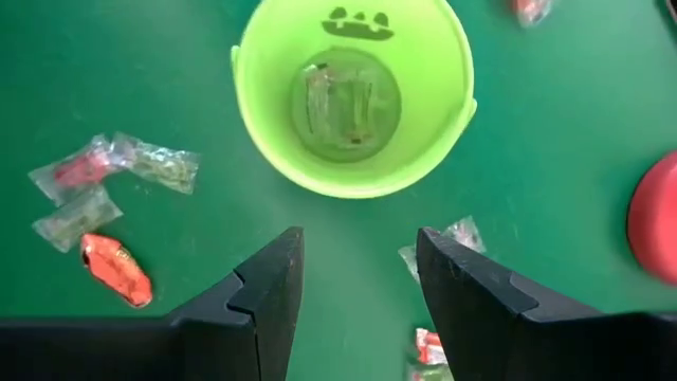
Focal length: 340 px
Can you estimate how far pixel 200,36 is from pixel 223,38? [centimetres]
~2 centimetres

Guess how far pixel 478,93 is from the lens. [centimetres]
Close to 33 centimetres.

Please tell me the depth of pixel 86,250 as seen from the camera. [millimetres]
It's about 311 millimetres away.

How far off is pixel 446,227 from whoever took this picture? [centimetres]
Maybe 34 centimetres.

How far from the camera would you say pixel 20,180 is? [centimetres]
Close to 32 centimetres.

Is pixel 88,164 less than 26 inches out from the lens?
Yep

